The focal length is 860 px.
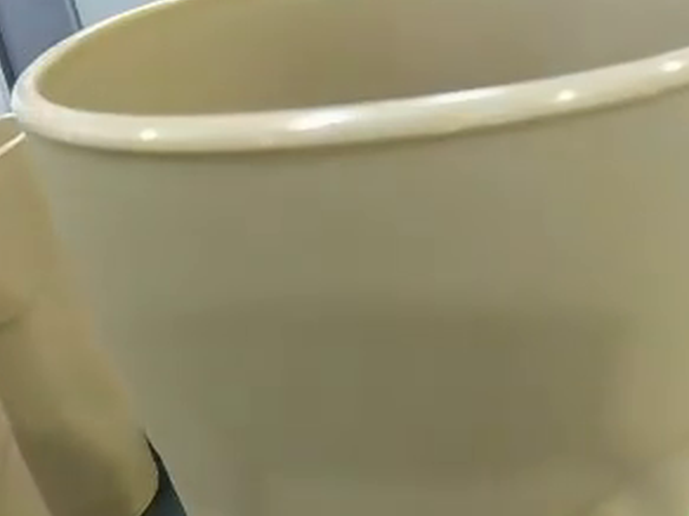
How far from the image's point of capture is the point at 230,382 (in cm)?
6.9

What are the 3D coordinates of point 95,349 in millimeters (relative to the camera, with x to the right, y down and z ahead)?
(-94, 34, 312)

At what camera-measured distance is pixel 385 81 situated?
0.403 ft

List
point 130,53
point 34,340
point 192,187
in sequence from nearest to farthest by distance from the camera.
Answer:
point 192,187 < point 130,53 < point 34,340

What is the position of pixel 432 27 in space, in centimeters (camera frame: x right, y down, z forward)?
(1.2, -3.3, 11.9)

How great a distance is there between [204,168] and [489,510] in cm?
4.0

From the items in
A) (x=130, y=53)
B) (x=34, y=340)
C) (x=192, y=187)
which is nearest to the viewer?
(x=192, y=187)

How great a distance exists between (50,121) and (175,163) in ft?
0.049

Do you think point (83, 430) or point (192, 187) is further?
point (83, 430)

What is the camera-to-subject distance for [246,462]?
7.4 cm

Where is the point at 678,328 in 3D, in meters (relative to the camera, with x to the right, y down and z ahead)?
(0.028, 0.006, 0.069)

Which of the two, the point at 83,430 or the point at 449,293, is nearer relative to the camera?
the point at 449,293

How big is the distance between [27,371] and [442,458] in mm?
245

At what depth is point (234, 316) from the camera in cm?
6.4

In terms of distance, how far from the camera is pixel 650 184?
0.059 m

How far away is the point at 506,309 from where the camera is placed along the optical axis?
6.1 centimetres

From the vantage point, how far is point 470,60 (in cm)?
11.9

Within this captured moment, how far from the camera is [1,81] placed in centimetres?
459.3

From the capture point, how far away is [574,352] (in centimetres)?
6.5

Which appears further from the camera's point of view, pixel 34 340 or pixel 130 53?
pixel 34 340

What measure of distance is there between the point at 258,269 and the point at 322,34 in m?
0.068
